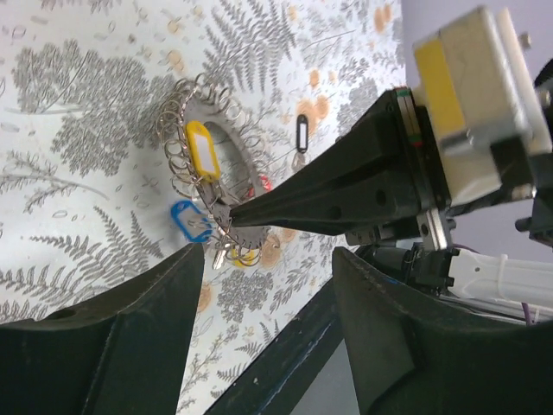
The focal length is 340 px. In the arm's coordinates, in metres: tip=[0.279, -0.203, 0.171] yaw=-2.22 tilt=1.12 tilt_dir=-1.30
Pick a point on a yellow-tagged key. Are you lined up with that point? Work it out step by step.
Yellow-tagged key: at (199, 137)
Spot straight below the gripper: (103, 225)
Gap right in the image: about 0.042 m
Gap up in the image: about 0.062 m
Image right, in the arm's axes = (cos(yaw), sin(yaw)) = (cos(-2.22), sin(-2.22)) = (-0.605, -0.797)
Image up, in the arm's axes = (-sin(yaw), cos(yaw)) = (0.797, -0.605)
Move = gap right * image right + gap up * image up = 0.042 * (-0.605, -0.797) + 0.062 * (0.797, -0.605) = (0.024, -0.071) m
New position = tip + move = (0.279, -0.203) + (0.024, -0.071) = (0.303, -0.274) m
Distance to move = sqrt(0.024^2 + (-0.071)^2) = 0.075 m
Lined up (within 0.02 m)? 0.075 >= 0.02, so no
